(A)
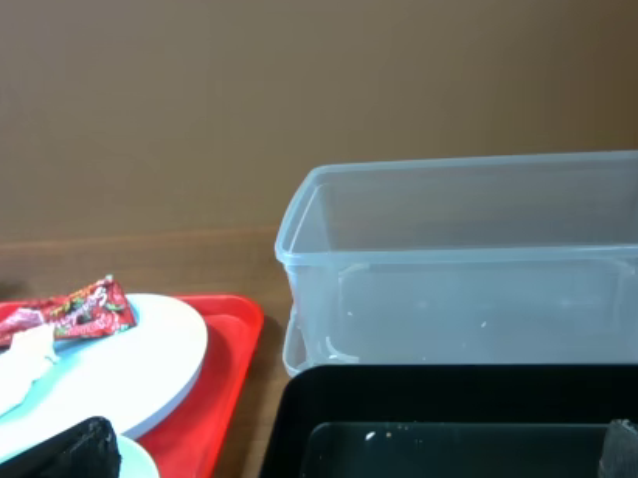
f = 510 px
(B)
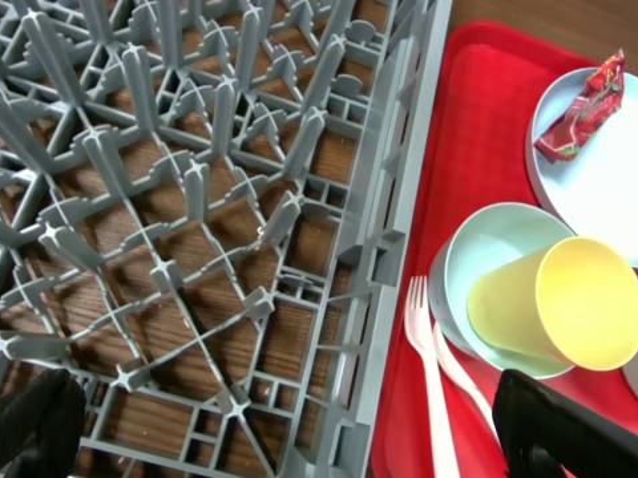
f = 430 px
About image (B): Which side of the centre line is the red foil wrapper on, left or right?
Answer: right
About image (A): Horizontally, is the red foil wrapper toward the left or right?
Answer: left
